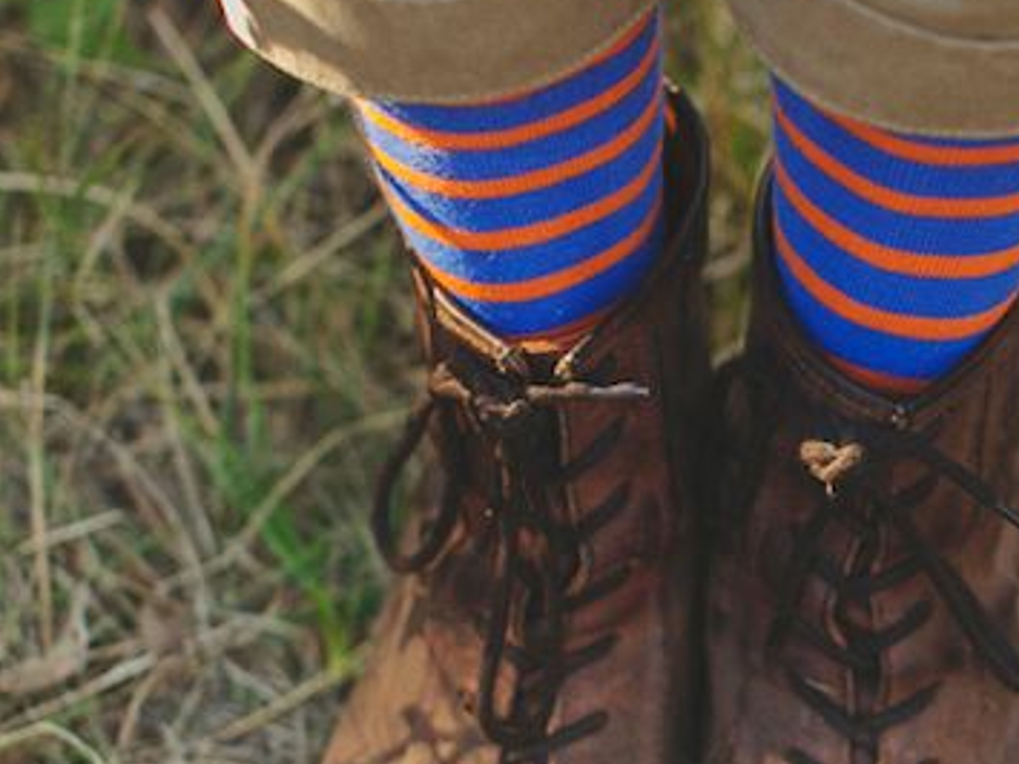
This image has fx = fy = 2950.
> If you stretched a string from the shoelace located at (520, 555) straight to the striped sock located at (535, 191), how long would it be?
about 0.119m
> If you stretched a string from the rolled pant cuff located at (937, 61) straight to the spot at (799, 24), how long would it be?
about 0.033m
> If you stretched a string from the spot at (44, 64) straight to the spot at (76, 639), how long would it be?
about 0.222m
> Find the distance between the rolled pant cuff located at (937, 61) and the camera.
about 0.652m
